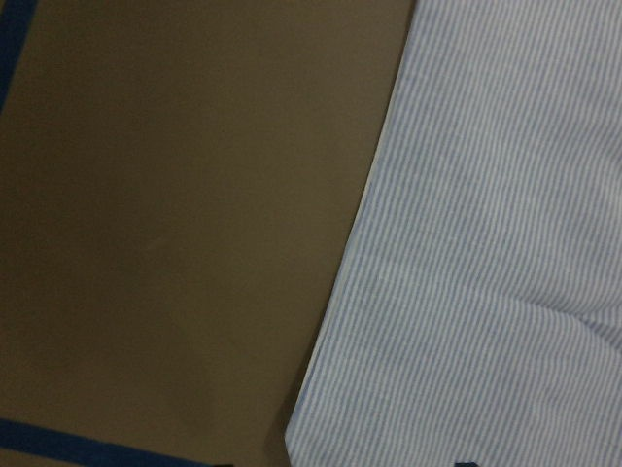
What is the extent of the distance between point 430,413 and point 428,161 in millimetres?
91

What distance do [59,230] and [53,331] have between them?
0.110 feet

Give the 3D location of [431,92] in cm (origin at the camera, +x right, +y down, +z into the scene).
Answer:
(4.4, -5.2, 16.4)

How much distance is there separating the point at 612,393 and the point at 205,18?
0.674 feet

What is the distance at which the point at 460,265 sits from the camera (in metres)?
0.166

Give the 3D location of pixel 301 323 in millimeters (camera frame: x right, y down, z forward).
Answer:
(-3, 31, 161)

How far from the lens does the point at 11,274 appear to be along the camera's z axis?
147mm

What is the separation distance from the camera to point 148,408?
154 mm

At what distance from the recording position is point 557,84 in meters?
0.172

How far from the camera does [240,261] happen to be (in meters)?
0.158

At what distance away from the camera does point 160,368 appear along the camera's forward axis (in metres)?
0.154

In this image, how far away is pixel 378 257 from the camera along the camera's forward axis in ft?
0.532

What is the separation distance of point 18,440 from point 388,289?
134 mm

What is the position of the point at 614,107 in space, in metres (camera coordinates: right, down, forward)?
(0.116, -0.049, 0.173)

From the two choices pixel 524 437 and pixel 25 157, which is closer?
pixel 25 157

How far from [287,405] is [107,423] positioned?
0.199ft

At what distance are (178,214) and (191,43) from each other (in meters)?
0.059

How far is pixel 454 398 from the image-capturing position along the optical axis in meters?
0.165

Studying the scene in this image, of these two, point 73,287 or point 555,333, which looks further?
point 555,333

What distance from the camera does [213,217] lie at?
156 millimetres
